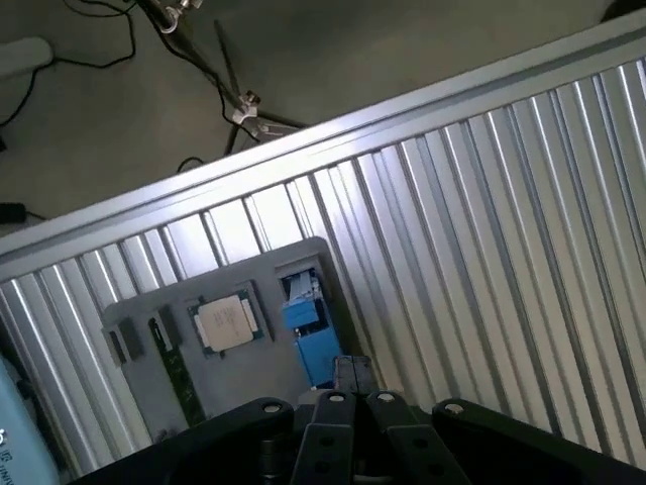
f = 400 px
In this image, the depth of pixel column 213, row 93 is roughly 1127 mm.
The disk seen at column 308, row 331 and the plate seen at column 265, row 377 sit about 179 mm from each other.
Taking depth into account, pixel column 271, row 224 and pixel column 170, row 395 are 178 mm apart.
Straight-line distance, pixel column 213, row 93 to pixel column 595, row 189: 1030 mm.
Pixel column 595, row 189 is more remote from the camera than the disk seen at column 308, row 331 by 151 mm.
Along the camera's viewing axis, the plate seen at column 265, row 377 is 354 mm out.
